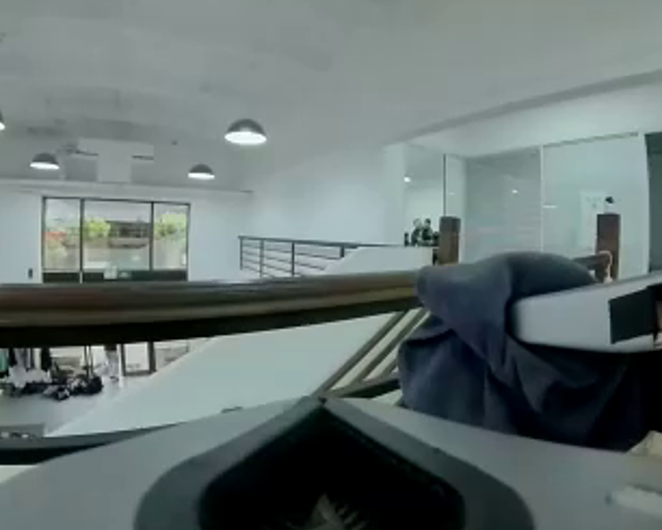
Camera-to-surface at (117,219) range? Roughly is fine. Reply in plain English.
Roughly 22 feet from the viewpoint.
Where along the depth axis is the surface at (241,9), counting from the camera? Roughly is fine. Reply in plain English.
Roughly 9 feet from the viewpoint.
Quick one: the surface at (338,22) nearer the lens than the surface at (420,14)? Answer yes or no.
No
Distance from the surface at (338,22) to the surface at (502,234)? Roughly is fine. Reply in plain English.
Close to 11 feet.
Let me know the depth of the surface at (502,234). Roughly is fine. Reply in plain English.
Its depth is about 14 feet.
